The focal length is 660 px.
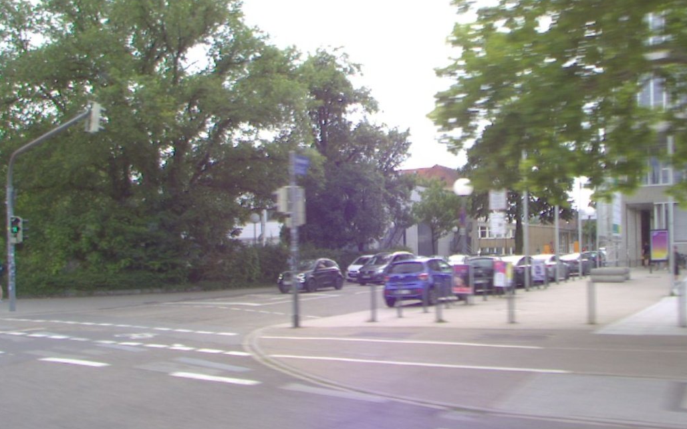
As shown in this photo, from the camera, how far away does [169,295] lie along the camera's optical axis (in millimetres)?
29791

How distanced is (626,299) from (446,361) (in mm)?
15864

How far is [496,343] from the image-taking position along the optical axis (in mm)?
11246

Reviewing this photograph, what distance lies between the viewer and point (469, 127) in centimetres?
1304

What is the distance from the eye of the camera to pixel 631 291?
87.8 ft

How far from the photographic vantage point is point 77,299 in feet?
90.6

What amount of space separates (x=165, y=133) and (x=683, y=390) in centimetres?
2511

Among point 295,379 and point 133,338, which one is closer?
point 295,379

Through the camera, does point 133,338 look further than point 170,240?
No

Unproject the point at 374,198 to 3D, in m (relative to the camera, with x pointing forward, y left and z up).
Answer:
(49.96, -2.43, 1.19)

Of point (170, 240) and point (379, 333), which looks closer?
point (379, 333)

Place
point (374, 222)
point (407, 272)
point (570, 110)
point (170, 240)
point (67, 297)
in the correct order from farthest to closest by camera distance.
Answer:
point (374, 222)
point (170, 240)
point (67, 297)
point (407, 272)
point (570, 110)

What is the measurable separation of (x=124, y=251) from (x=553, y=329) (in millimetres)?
22454

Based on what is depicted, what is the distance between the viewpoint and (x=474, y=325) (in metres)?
14.2

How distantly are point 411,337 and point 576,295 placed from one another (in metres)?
15.0

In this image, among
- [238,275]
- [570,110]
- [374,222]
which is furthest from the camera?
[374,222]

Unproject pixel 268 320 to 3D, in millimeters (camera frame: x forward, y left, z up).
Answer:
(18061, 2043, -2814)

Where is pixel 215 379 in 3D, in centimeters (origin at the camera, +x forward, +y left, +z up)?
(903, 176, -219)

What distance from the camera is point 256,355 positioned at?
37.2 ft

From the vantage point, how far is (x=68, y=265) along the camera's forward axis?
30.7m

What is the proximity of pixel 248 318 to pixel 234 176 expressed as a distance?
19863 mm

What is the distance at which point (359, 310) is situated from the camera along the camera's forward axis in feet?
69.6

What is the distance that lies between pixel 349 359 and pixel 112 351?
4411mm
